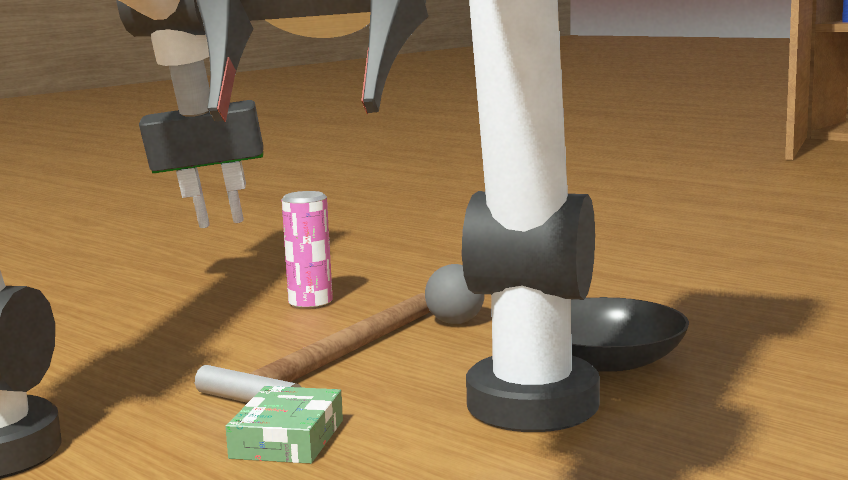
Operator: How far into the scene is the hammer at <308, 355>, counting from the camera?
Robot: 1.11 m
Operator: checking depth order, the surface at <253, 43> or the can at <307, 249> nearer the camera?
Robot: the can at <307, 249>
Operator: Please tell me the depth of the surface at <394, 320> as seen from the camera.
Robot: 1.23 m
Operator: camera to the ball at <451, 296> distance pls
Robot: 1.23 m
Operator: between the surface at <483, 331> and the surface at <568, 104> which is further from camera
Robot: the surface at <568, 104>
Operator: the depth at the surface at <253, 317>?
Robot: 1.32 m
